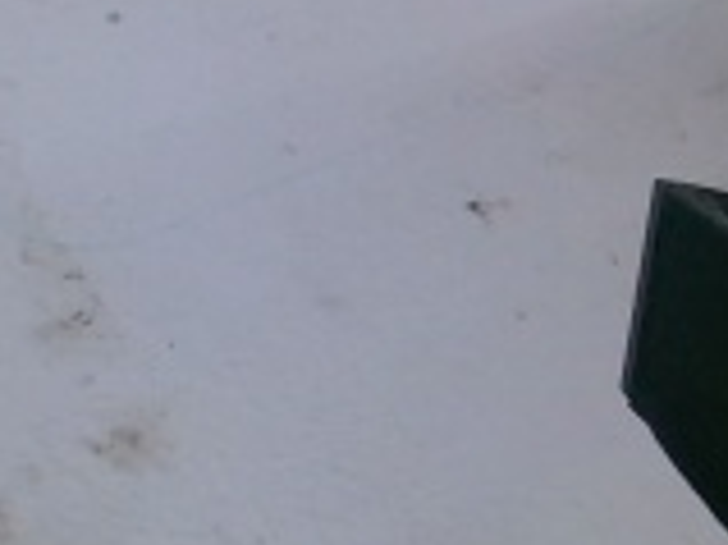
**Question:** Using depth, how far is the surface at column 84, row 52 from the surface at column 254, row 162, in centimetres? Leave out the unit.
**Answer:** 8.5

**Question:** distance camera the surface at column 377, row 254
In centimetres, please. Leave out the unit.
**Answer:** 26.8

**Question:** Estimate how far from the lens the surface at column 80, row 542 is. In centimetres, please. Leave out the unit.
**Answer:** 18.8

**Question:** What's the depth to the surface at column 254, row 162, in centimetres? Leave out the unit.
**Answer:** 29.4

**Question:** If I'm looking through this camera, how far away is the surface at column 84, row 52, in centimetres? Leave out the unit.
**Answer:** 33.1

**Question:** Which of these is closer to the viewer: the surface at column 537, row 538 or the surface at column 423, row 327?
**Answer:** surface at column 537, row 538

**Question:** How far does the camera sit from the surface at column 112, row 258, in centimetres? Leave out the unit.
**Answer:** 25.2

